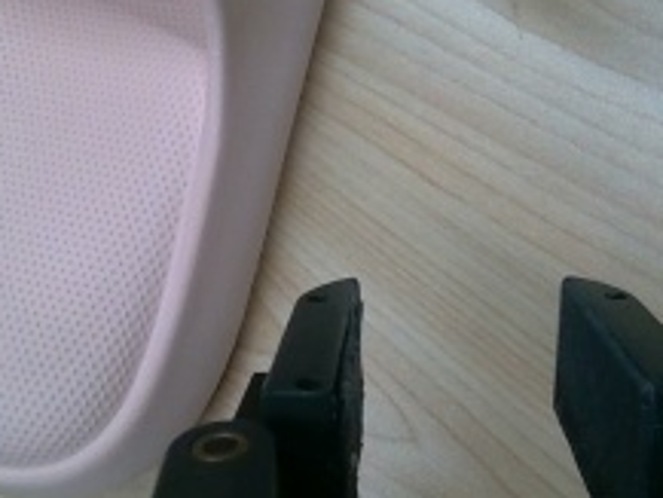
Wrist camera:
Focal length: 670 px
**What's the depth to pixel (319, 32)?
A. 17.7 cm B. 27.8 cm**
A. 17.7 cm

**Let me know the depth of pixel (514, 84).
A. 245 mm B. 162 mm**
B. 162 mm

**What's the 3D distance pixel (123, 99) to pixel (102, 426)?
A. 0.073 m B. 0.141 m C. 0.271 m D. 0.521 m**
A. 0.073 m

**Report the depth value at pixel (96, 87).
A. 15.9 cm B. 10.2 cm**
A. 15.9 cm

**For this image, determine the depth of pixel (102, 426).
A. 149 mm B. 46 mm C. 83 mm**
A. 149 mm

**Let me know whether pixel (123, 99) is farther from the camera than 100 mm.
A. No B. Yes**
B. Yes

